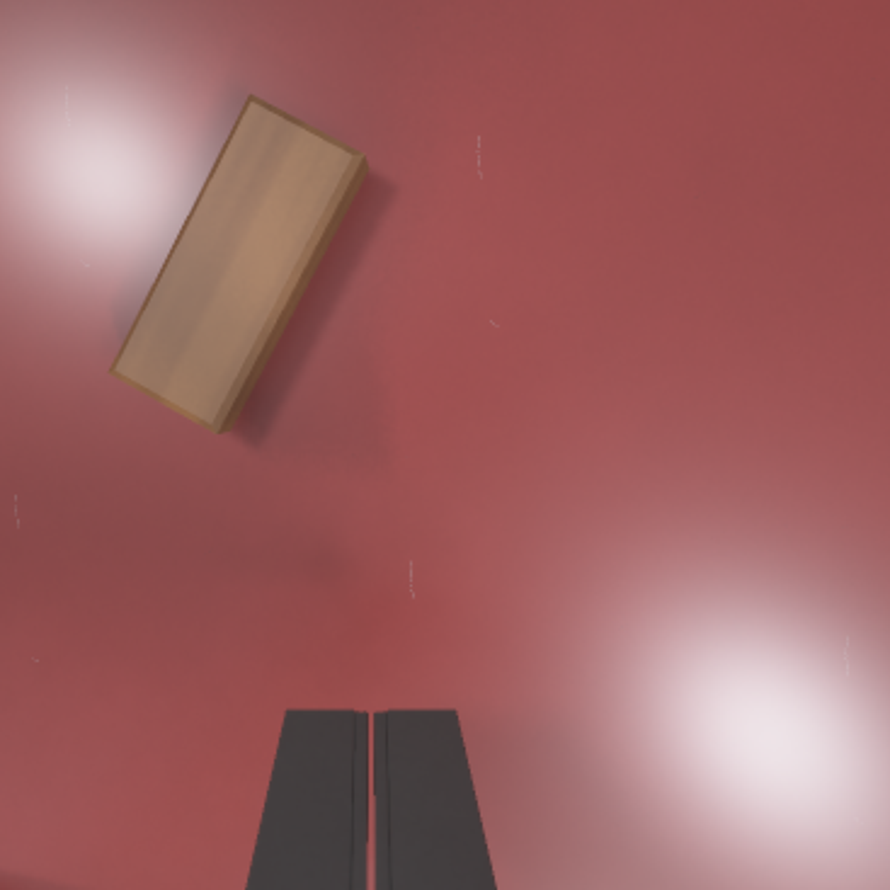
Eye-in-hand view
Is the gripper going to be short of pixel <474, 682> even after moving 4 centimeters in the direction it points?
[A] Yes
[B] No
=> [B] No
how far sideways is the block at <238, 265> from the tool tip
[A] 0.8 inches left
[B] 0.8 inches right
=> [A] 0.8 inches left
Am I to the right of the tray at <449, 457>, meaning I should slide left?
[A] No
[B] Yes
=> [A] No
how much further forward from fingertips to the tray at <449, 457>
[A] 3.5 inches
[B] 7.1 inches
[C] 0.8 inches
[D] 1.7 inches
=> [D] 1.7 inches
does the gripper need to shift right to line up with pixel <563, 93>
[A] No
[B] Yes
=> [B] Yes
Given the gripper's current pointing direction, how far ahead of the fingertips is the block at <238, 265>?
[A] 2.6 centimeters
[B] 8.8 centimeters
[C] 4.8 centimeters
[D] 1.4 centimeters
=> [C] 4.8 centimeters
